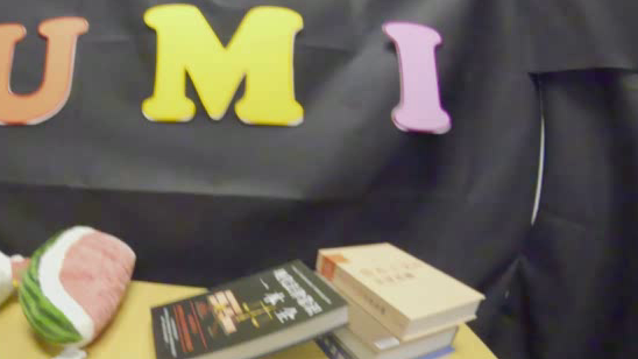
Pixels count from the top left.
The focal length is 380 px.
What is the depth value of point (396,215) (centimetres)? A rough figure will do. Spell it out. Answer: Ninety-one centimetres.
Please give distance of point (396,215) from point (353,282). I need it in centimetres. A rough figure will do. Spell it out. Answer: Forty centimetres.
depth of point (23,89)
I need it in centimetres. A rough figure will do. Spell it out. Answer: Sixty-seven centimetres.
